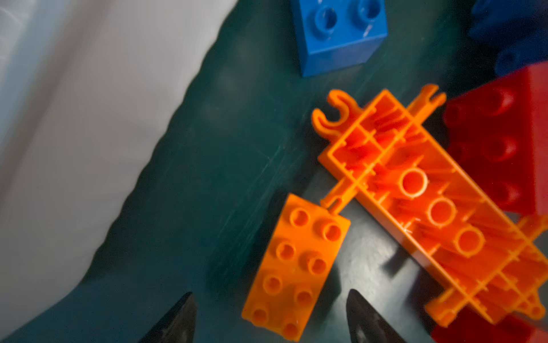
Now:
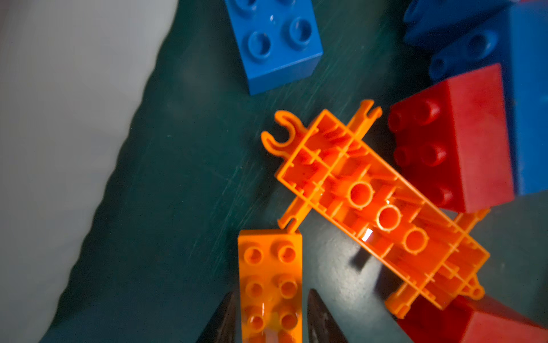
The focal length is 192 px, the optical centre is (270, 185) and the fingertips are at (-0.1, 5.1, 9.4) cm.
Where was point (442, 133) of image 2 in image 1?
[514, 126]
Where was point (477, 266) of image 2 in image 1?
[540, 281]
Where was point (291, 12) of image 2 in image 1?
out of view
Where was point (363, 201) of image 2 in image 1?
[415, 190]
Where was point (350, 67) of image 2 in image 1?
[408, 56]
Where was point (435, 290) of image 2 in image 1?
[486, 301]
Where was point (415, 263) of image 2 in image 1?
[463, 268]
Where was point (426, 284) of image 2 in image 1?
[477, 292]
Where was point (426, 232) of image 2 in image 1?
[483, 233]
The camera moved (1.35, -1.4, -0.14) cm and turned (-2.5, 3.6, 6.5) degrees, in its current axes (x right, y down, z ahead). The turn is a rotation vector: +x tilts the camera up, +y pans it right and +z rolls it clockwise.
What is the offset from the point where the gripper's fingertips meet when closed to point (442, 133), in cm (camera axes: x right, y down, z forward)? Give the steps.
Same point in image 1: (514, 126)
Lens distortion: small
Without the rotation = (514, 126) rotated by (2.5, -3.6, -6.5) degrees = (480, 96)
Parallax in x = 480 - 442 = 38 px
Pixels from centre = 480 - 270 = 210 px
Depth = (focal length × move right - pixels from centre × move ahead) / parallax = (192 × 1.35 - 210 × (-0.14)) / 38 = (259.2 - (-29.4)) / 38 = 288.6 / 38 = 7.6 cm
Right of the camera = (x - centre x) × depth / focal length = (442 - 270) × 7.6 / 192 = 6.8 cm
Down from the camera = (y - centre y) × depth / focal length = (133 - 185) × 7.6 / 192 = -2.1 cm
From the fingertips = (right, down, depth) - fingertips = (6.8, -2.1, 7.6) - (-0.1, 5.1, 9.4) = (6.9, -7.2, -1.8) cm
Would closing now pinch that exact spot? no
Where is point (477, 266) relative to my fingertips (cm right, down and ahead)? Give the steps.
Same point in image 1: (540, 281)
Lens distortion: small
Without the rotation = (540, 281) rotated by (2.5, -3.6, -6.5) degrees = (511, 236)
Parallax in x = 511 - 477 = 34 px
Pixels from centre = 511 - 270 = 241 px
Depth = (focal length × move right - pixels from centre × move ahead) / parallax = (192 × 1.35 - 241 × (-0.14)) / 34 = (259.2 - (-33.74)) / 34 = 292.94 / 34 = 8.6 cm
Right of the camera ≈ 9.4 cm
Down from the camera ≈ 3.3 cm
From the fingertips = (right, down, depth) - fingertips = (9.4, 3.3, 8.6) - (-0.1, 5.1, 9.4) = (9.5, -1.8, -0.8) cm
Would closing now pinch that exact spot? no
